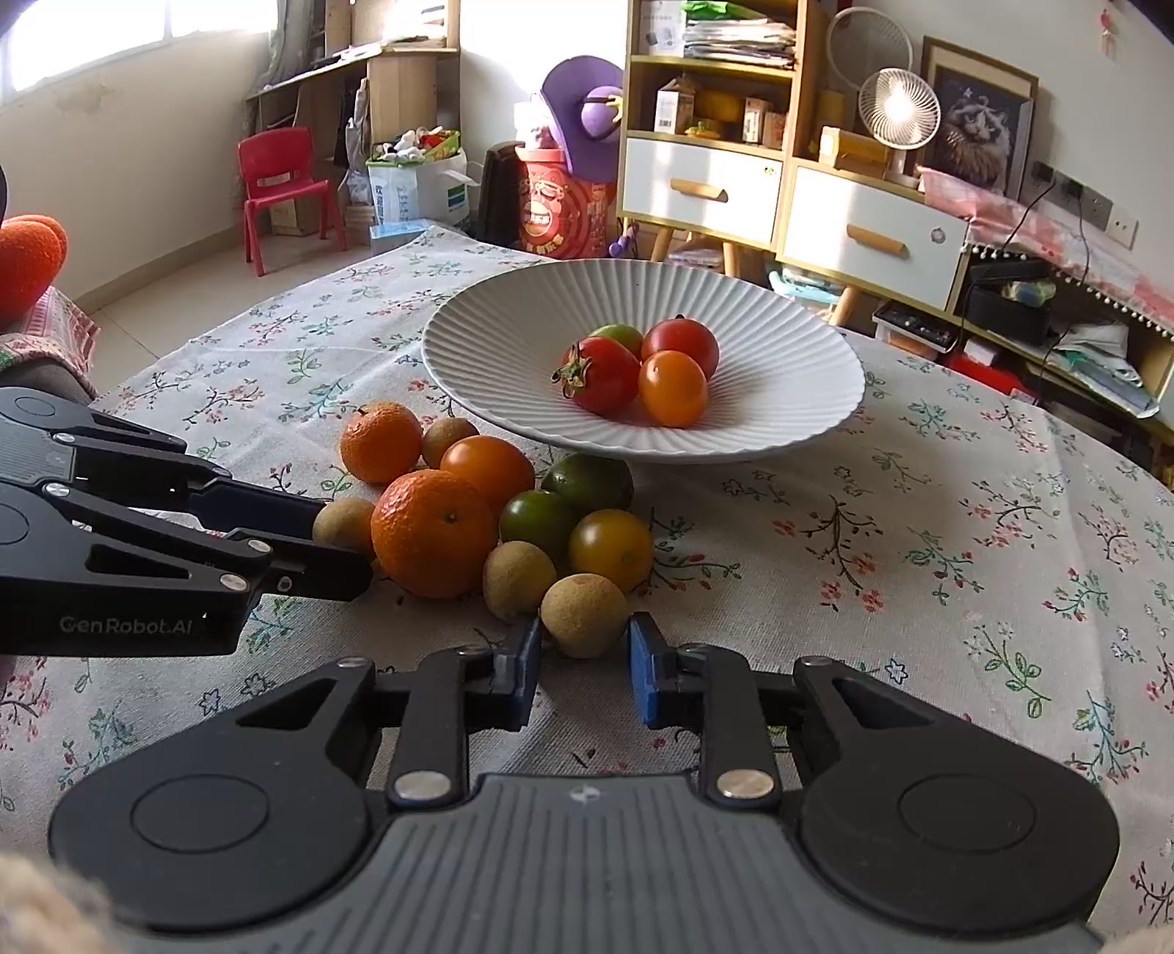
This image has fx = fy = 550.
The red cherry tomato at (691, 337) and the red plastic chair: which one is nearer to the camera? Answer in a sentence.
In the depth comparison of the red cherry tomato at (691, 337) and the red plastic chair, the closer one is the red cherry tomato.
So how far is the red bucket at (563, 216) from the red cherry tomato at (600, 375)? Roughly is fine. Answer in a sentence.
The red cherry tomato at (600, 375) lies at a distance from the red bucket at (563, 216) of about 1232 mm.
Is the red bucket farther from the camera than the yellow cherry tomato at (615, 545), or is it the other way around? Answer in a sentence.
Between the red bucket and the yellow cherry tomato at (615, 545), the object deeper in the scene is the red bucket.
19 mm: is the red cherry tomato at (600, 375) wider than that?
yes
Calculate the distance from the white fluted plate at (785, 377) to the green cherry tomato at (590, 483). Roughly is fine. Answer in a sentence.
A string stretched from the white fluted plate at (785, 377) to the green cherry tomato at (590, 483) would measure 125 mm.
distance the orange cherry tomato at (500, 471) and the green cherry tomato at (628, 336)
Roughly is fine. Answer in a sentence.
The 3D distance between the orange cherry tomato at (500, 471) and the green cherry tomato at (628, 336) comes to 117 mm.
